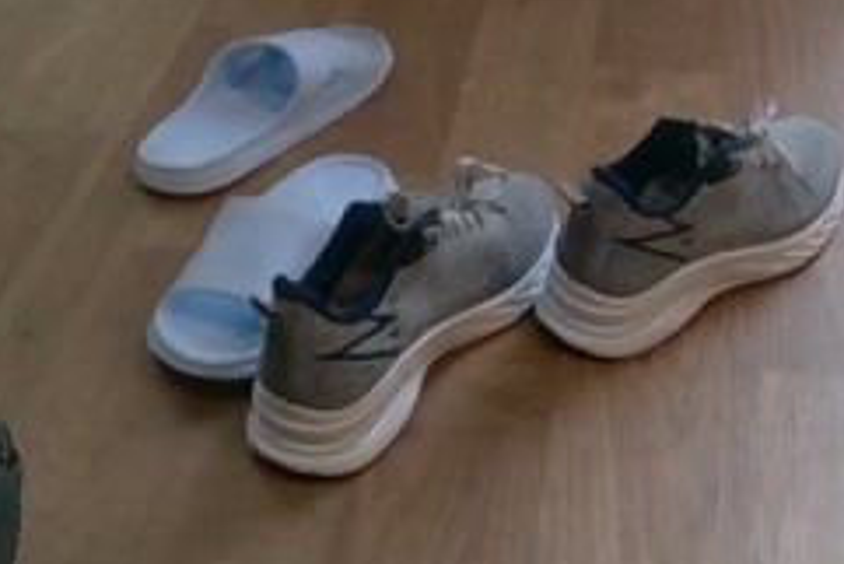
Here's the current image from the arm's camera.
Would the slipper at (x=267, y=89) be right of centre in a horizontally flipped copy of this image?
Answer:
Yes
In a Cartesian frame with y pointing up over the image, would subtracting the y of the shoe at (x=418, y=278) from the y of the slipper give a positive or negative number?
Answer:
Positive
Relative to the slipper, is the camera's pointing error a rightward one?
Answer:
Yes
